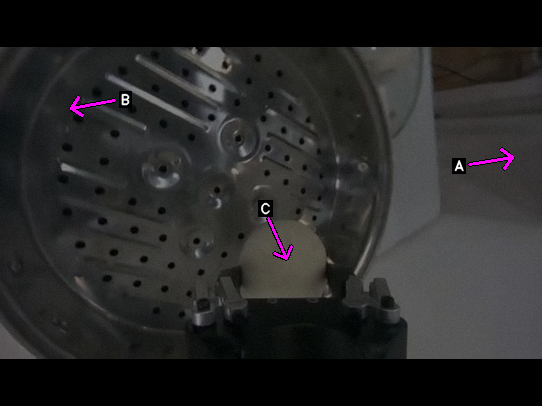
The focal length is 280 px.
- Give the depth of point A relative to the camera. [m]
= 0.865
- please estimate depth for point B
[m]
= 0.195
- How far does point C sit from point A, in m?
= 0.993
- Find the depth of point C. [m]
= 0.235
